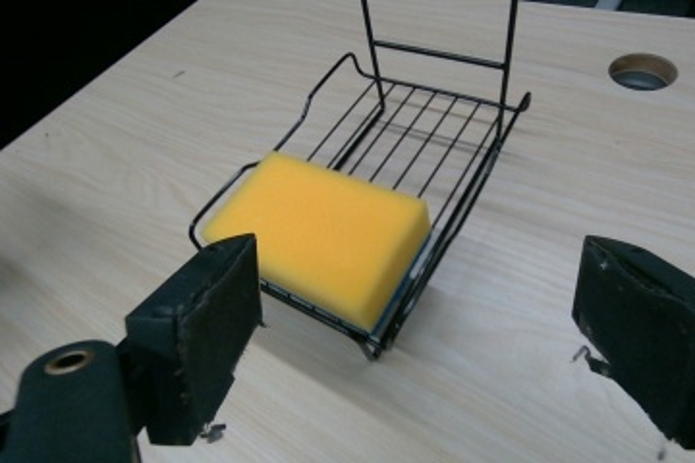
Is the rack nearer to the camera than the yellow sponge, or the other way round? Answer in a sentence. Measured from the camera, the closer of the yellow sponge and the rack is the yellow sponge.
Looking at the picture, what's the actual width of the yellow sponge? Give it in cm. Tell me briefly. Edge to edge, the yellow sponge spans 6.8 cm.
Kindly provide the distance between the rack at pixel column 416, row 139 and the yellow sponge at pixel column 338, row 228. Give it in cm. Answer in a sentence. The distance from the rack at pixel column 416, row 139 to the yellow sponge at pixel column 338, row 228 is 15.5 cm.
